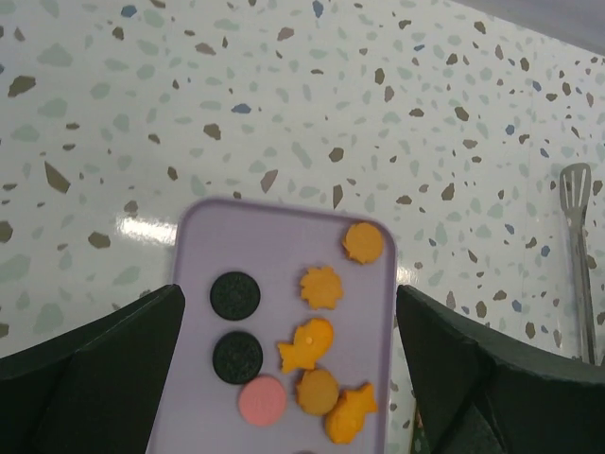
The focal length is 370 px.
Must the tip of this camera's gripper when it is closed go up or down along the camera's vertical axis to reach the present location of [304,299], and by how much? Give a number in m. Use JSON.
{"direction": "down", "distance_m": 0.044}

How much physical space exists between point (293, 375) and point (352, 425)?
71mm

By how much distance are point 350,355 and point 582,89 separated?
1.580 ft

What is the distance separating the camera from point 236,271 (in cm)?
34.2

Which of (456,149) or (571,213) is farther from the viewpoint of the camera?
(571,213)

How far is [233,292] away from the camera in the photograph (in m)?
0.338

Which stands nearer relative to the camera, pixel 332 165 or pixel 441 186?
pixel 332 165

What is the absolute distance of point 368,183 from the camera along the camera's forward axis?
40.3 cm

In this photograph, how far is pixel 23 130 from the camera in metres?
0.326

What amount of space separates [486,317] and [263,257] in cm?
26.4

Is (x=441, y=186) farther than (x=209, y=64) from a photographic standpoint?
Yes

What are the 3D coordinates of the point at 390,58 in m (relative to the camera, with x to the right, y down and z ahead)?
(0.097, -0.202, 0.432)

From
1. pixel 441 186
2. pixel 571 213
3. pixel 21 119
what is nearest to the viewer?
pixel 21 119

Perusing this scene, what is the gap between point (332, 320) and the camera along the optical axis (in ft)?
1.211

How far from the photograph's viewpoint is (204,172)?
1.184 feet

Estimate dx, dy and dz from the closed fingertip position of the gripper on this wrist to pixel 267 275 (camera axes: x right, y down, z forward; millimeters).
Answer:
(-32, 20, 211)

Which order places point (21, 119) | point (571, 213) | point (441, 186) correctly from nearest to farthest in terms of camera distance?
point (21, 119) → point (441, 186) → point (571, 213)

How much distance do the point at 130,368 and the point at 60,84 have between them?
0.345 m

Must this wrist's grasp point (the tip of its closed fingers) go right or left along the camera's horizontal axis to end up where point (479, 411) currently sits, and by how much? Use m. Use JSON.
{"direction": "right", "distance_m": 0.045}

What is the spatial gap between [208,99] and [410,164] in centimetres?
23.0

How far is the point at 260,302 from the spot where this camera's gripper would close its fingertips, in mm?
214

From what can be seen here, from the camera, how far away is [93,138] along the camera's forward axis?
1.114 feet

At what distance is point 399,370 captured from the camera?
0.384m

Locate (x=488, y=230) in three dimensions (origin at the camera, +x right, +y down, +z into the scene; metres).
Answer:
(0.212, 0.000, 0.433)

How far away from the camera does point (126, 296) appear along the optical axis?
0.329 m

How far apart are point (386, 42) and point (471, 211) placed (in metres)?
0.223

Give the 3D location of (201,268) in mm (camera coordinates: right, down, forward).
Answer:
(-100, 36, 346)
